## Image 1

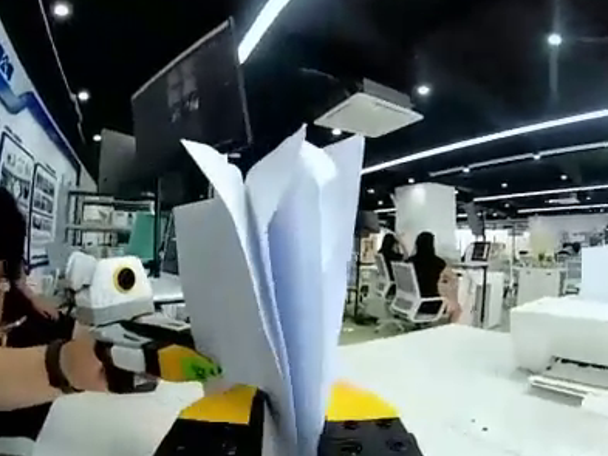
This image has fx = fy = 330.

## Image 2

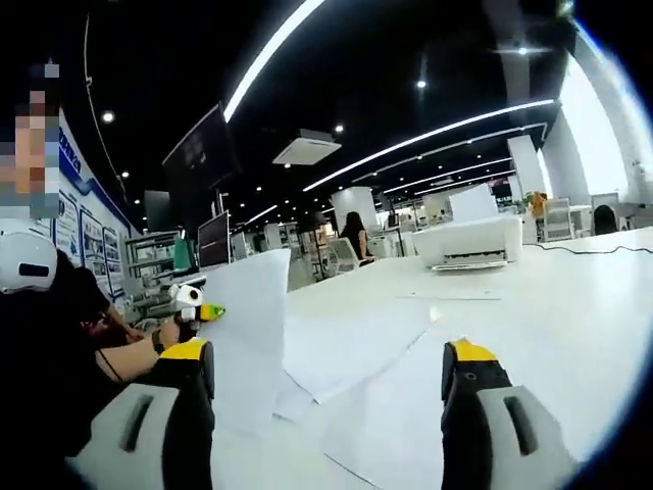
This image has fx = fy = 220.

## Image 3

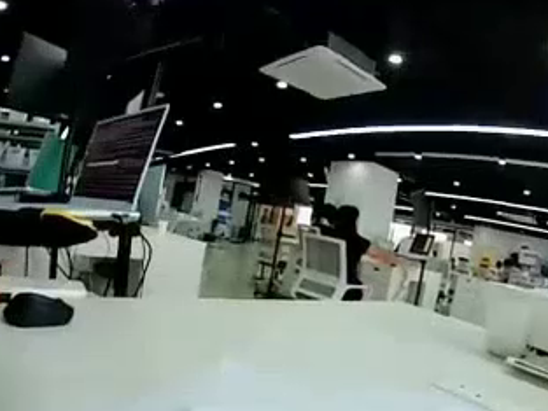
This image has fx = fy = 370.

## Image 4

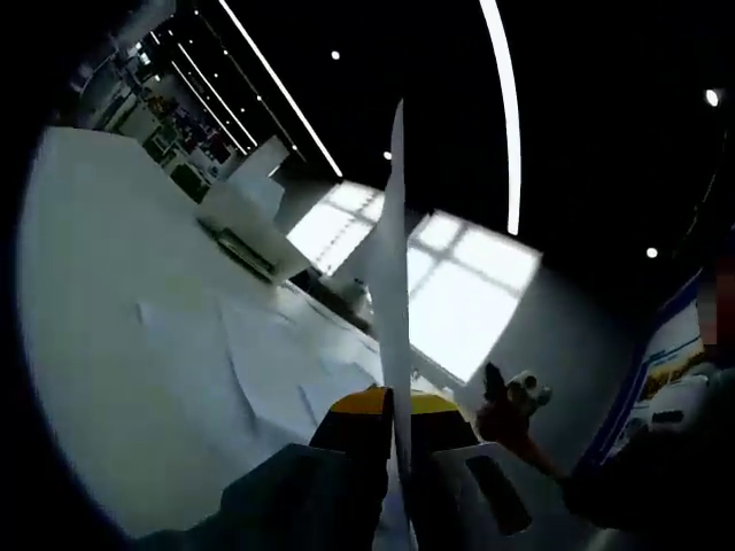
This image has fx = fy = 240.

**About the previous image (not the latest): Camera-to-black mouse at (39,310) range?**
0.387m

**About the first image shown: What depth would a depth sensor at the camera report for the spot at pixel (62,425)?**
0.296m

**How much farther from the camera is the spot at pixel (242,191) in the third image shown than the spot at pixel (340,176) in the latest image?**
0.831m

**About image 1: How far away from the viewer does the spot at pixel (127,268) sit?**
0.290m

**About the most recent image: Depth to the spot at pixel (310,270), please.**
2.778m

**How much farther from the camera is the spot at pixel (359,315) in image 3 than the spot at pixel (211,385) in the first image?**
0.571m

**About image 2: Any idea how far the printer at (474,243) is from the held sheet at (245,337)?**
0.729m

